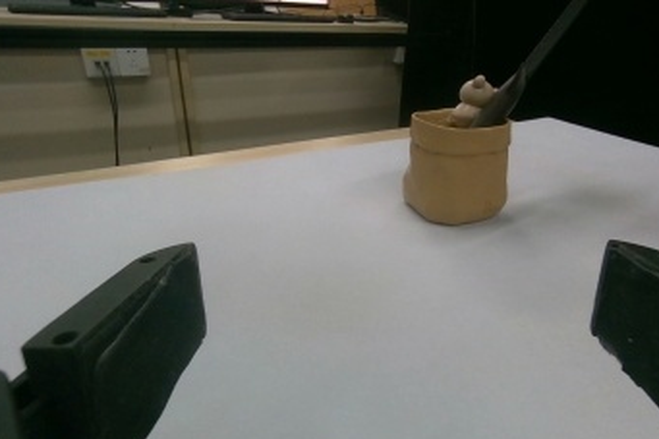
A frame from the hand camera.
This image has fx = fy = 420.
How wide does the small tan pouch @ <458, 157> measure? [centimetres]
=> 7.3 centimetres
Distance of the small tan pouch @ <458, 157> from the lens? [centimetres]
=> 30.3 centimetres
